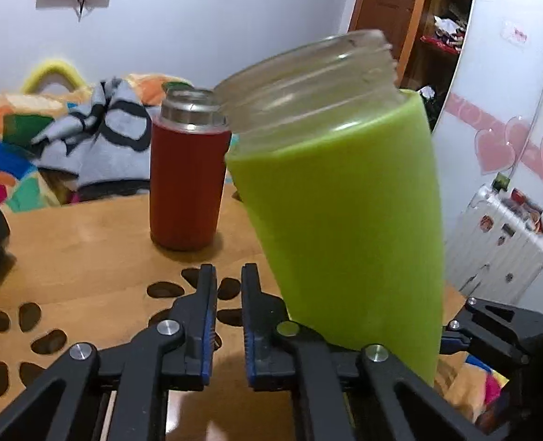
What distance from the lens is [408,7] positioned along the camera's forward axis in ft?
5.13

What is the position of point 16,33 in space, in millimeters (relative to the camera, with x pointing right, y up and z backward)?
(-1290, 965, -779)

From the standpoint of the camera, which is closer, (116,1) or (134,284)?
(134,284)

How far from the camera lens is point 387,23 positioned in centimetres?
175.6

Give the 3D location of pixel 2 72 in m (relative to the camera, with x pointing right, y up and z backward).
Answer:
(-1.415, 0.783, -0.851)

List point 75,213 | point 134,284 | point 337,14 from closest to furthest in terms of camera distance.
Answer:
point 134,284 < point 75,213 < point 337,14

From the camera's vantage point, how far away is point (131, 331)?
162 mm

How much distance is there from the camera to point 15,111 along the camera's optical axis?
1.535ft

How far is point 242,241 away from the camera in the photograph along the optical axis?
0.894ft

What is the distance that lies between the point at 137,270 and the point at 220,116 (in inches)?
5.32

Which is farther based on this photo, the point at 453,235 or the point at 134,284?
the point at 453,235

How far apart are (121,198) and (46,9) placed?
153.8cm

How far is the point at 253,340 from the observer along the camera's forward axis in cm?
7.9

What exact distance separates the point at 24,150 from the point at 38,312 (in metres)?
0.54

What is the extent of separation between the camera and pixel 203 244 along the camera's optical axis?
0.812ft

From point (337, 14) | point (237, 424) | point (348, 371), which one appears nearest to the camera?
point (348, 371)

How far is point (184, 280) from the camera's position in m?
0.21

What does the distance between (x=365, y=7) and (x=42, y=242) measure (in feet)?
8.75

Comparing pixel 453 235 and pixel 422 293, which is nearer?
pixel 422 293

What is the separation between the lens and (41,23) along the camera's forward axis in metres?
0.85

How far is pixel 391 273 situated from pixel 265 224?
0.113ft

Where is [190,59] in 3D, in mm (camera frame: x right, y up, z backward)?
(-494, 1027, -1573)

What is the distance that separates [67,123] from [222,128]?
0.42 meters
